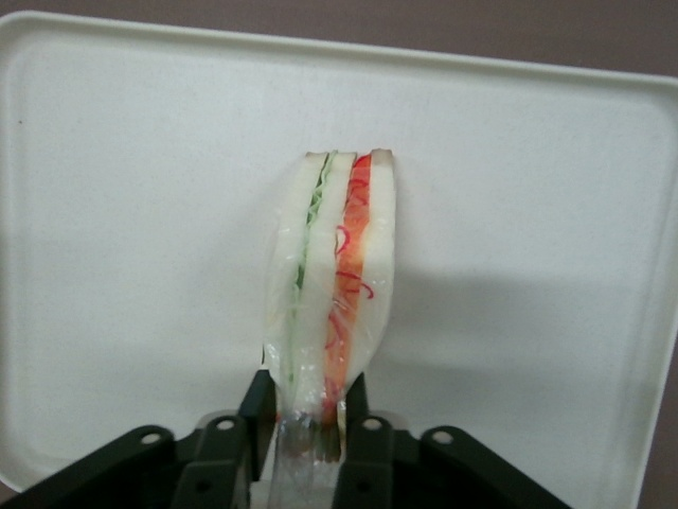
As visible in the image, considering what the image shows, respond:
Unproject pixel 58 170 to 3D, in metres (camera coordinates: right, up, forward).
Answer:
(-0.155, 0.049, 0.223)

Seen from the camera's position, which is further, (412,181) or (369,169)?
(412,181)

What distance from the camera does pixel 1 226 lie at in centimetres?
22.7

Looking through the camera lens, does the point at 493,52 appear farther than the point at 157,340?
No

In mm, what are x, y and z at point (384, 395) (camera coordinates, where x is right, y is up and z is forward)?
(24, -77, 236)

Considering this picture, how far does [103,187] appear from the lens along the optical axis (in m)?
0.22

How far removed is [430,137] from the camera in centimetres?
21.6

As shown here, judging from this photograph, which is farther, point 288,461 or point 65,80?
point 65,80

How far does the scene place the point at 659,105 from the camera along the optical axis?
0.692ft

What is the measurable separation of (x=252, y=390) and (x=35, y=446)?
20.0cm

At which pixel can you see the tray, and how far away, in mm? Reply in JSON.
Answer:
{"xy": [126, 212], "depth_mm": 225}

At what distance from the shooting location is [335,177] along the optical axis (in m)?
0.18

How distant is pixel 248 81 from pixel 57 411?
0.729ft

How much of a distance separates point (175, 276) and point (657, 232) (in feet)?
0.87

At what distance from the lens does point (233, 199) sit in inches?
8.78

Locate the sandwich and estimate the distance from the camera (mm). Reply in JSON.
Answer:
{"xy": [334, 286], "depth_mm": 146}

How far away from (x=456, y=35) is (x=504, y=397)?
19.9 centimetres

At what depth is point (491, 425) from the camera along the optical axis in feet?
0.78

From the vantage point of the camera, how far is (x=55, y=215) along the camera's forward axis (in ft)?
0.74
